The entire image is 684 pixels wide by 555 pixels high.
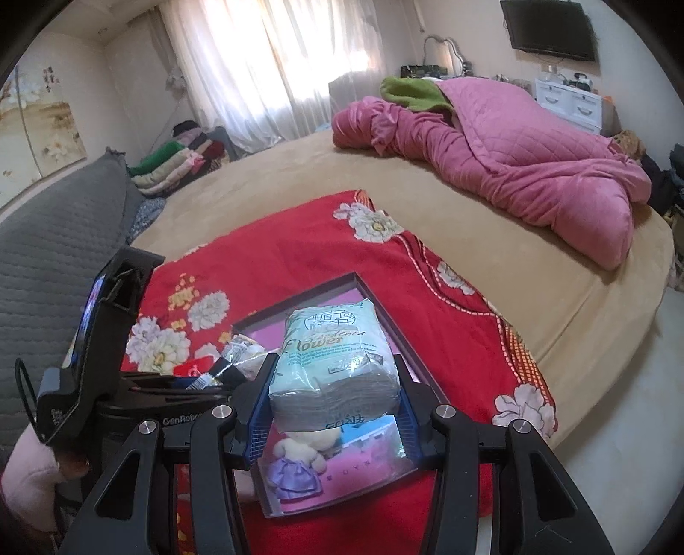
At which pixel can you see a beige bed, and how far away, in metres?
(492, 252), 0.428 metres

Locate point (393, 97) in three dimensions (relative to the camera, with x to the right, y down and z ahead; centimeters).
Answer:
(22.7, -79.3, 83.9)

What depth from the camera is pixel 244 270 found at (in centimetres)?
56.7

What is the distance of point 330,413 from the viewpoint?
96mm

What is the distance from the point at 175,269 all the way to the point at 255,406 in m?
0.710

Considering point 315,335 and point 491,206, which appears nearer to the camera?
point 315,335

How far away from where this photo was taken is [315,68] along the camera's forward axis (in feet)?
6.563

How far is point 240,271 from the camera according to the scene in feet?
1.864

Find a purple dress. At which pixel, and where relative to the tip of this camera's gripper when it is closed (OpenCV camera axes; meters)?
(299,465), offset (-0.039, 0.142, 0.099)

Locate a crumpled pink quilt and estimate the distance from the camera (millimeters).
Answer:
[513, 154], 472 millimeters

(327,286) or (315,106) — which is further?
(315,106)

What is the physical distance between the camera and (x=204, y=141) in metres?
1.965

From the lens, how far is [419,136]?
27.77 inches

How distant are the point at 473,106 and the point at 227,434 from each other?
0.983 metres

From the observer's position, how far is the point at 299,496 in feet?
0.710

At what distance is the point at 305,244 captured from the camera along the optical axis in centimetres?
54.7

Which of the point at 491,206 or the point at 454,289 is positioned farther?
the point at 491,206

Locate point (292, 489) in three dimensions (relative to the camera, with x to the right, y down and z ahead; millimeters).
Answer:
(-46, 201, 212)

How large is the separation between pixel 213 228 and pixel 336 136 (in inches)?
26.38

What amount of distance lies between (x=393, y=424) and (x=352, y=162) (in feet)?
3.061
